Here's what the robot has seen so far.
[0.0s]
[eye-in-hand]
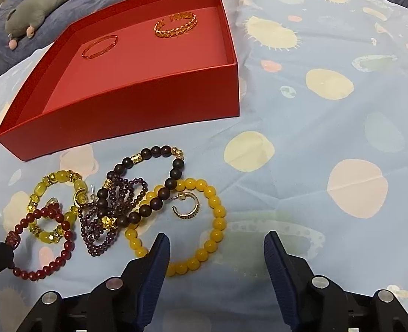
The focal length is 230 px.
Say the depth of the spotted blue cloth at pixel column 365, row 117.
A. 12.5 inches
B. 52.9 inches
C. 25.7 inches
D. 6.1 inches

D. 6.1 inches

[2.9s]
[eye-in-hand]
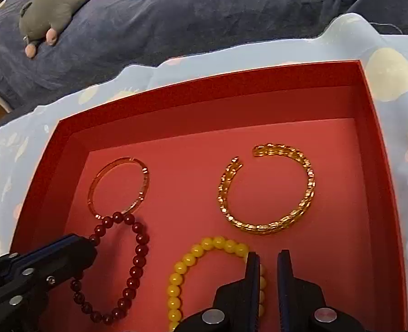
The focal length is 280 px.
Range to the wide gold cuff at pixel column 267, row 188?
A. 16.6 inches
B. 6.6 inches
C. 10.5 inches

B. 6.6 inches

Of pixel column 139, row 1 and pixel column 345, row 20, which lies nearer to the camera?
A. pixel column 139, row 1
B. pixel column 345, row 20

B. pixel column 345, row 20

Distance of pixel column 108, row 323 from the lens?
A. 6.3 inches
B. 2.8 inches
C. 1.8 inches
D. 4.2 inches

A. 6.3 inches

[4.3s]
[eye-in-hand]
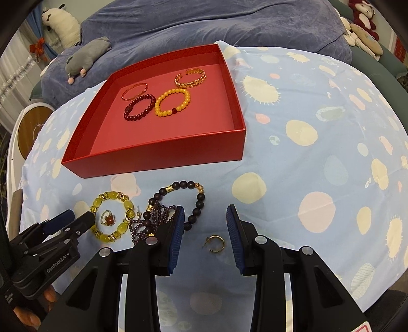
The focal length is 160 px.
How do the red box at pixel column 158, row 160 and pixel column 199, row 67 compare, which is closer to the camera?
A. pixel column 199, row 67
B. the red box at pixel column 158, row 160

B. the red box at pixel column 158, row 160

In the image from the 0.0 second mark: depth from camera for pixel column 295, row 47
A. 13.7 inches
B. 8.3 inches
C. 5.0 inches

B. 8.3 inches

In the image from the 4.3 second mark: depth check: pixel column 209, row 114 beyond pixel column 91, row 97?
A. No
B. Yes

A. No

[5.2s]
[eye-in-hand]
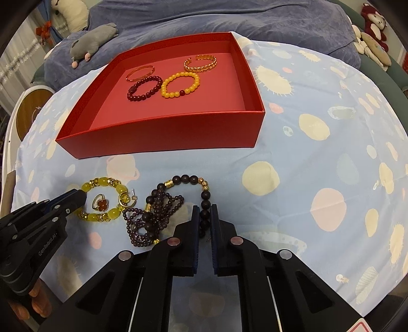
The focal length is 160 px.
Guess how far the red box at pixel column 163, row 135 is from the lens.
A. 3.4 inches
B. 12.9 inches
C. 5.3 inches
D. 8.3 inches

C. 5.3 inches

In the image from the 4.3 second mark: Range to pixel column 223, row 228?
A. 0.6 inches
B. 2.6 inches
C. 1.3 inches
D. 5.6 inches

D. 5.6 inches

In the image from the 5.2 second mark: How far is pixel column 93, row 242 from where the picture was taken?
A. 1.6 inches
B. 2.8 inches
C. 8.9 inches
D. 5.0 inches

D. 5.0 inches

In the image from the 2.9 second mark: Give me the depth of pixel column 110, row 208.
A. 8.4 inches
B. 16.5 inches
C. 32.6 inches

A. 8.4 inches

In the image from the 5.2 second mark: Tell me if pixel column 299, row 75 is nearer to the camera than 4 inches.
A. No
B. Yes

A. No

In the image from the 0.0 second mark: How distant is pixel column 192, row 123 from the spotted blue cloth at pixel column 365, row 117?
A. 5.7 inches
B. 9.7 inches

A. 5.7 inches

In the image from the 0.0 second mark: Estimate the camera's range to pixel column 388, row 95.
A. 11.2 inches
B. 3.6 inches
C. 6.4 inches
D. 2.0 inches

C. 6.4 inches

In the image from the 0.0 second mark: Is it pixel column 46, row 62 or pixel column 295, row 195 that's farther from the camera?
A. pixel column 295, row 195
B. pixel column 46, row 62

B. pixel column 46, row 62

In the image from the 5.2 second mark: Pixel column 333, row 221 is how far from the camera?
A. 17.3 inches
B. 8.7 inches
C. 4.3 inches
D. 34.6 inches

C. 4.3 inches

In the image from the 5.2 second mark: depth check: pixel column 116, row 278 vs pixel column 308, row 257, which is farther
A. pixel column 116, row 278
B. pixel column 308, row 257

B. pixel column 308, row 257

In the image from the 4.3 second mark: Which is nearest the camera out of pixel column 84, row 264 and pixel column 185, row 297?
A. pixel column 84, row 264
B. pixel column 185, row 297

B. pixel column 185, row 297

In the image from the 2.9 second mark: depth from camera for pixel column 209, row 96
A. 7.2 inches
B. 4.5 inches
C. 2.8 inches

A. 7.2 inches

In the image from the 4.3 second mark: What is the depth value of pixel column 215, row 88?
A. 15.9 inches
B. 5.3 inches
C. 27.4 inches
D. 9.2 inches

D. 9.2 inches

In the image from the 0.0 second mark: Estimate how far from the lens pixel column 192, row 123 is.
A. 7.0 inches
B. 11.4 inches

A. 7.0 inches

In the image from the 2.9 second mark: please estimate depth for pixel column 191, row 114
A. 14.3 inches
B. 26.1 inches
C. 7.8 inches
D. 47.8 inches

C. 7.8 inches

